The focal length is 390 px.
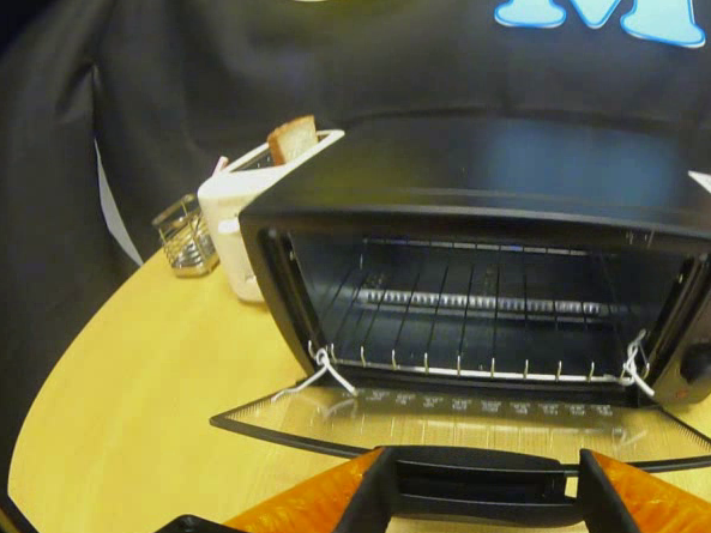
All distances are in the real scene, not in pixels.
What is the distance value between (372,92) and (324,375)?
1.741 feet

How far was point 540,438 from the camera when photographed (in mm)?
243

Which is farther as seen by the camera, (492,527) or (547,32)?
(547,32)

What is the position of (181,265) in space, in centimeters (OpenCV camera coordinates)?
(-29.2, -0.9, 58.3)

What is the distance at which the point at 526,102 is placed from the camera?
1.739 feet

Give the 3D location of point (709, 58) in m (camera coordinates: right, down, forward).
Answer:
(0.522, -0.446, 0.343)

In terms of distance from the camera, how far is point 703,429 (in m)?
0.193

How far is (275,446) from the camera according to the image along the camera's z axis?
0.304 meters

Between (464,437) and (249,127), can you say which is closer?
(464,437)

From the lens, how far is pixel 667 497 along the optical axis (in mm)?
64

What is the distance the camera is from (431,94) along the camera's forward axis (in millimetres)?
576

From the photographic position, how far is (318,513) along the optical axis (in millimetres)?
92

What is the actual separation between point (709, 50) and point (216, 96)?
3.011 feet

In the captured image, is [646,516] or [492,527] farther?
[492,527]

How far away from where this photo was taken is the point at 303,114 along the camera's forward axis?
66.4cm

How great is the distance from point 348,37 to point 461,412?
658 mm

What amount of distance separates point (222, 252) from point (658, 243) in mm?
411

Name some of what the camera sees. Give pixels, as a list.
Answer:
- pale wooden tabletop (115, 425)
